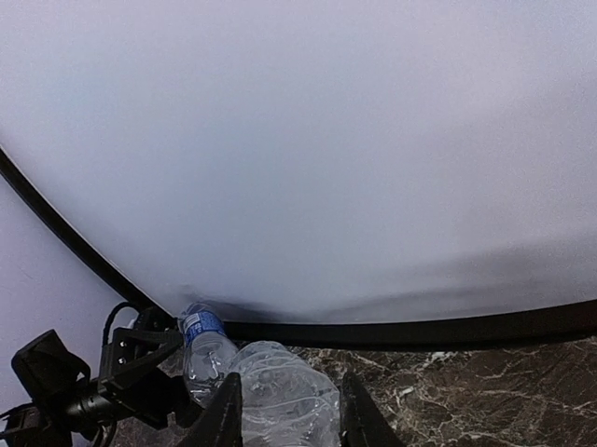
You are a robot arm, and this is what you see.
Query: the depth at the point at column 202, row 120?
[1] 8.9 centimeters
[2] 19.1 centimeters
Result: [2] 19.1 centimeters
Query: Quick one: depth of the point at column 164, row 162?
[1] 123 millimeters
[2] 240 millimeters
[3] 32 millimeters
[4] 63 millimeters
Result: [2] 240 millimeters
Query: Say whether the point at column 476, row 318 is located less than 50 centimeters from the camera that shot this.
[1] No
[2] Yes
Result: [2] Yes
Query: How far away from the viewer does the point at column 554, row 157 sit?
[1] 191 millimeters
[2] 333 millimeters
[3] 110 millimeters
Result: [3] 110 millimeters
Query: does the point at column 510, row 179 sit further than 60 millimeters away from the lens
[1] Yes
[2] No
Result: [1] Yes
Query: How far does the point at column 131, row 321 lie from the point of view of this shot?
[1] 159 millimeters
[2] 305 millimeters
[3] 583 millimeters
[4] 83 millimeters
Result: [3] 583 millimeters
